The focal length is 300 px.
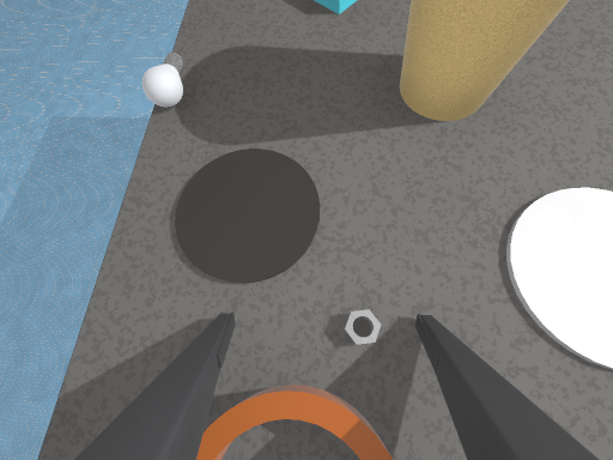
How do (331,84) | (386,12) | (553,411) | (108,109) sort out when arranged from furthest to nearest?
(108,109) → (386,12) → (331,84) → (553,411)

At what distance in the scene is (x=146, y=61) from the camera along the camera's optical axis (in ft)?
4.57

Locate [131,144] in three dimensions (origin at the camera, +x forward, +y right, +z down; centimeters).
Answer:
(122.3, -71.3, -34.8)

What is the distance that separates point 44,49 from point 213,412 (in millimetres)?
2046

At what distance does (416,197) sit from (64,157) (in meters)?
1.50

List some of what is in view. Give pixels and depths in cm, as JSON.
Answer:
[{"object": "nut", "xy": [374, 327], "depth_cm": 15.1}, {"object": "cup", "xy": [466, 50], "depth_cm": 15.2}, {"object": "coaster", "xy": [248, 216], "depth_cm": 18.3}, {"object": "bulb", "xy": [164, 82], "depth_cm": 20.3}]

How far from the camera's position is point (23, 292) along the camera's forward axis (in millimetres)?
1020

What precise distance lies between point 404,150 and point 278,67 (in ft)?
0.39

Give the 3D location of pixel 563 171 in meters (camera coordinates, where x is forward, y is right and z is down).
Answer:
(0.185, 0.158, -0.036)

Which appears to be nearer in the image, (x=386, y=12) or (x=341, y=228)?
(x=341, y=228)

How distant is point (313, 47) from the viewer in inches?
9.36

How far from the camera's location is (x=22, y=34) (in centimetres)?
152.1

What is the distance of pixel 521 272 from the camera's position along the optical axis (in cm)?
16.1

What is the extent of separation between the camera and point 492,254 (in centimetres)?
17.0

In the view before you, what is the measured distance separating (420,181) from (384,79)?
0.09 meters

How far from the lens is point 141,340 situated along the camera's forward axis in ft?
0.54

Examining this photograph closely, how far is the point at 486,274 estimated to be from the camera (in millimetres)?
166

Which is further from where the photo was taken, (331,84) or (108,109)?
(108,109)
